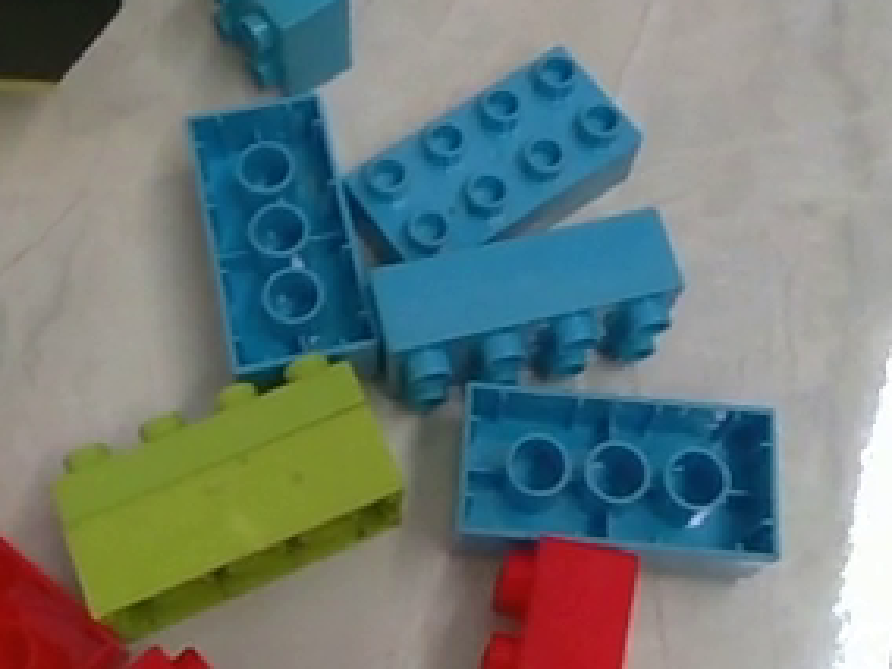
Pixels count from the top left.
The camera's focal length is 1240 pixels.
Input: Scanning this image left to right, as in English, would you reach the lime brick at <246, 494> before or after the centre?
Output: before
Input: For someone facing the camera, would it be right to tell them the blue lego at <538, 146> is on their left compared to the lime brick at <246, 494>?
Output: yes
